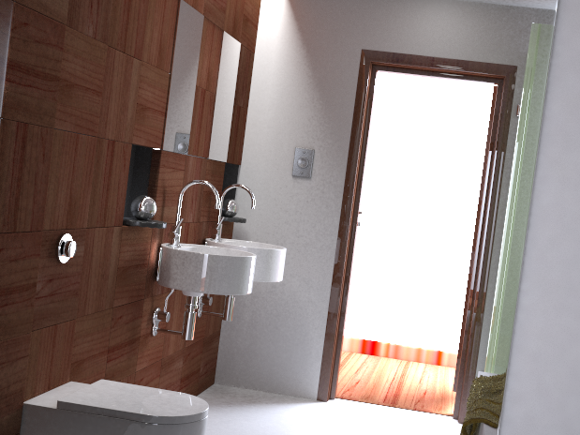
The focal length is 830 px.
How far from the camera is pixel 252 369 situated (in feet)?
7.23

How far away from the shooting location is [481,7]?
6.80ft

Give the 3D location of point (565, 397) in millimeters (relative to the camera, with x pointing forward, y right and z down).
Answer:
(2059, 700, 459)

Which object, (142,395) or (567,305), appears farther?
(142,395)

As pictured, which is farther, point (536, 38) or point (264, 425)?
point (264, 425)

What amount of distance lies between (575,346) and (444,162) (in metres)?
0.57

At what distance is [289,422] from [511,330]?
628 millimetres

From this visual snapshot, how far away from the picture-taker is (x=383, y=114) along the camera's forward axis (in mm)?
2126

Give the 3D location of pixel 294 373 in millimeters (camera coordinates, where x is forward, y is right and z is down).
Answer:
(2181, 13, 410)

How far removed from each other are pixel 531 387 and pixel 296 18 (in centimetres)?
113

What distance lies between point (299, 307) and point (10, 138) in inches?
36.0

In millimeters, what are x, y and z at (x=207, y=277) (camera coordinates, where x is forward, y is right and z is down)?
(2228, -217, 161)

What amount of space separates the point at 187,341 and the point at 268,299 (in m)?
0.25

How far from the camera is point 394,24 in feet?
6.95

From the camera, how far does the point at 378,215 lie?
7.00 feet

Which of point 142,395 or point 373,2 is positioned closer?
point 373,2

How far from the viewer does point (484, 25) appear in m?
2.07

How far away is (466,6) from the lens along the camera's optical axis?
81.9 inches

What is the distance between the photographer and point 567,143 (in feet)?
6.73

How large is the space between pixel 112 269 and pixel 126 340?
20cm

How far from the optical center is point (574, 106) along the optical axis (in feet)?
6.72
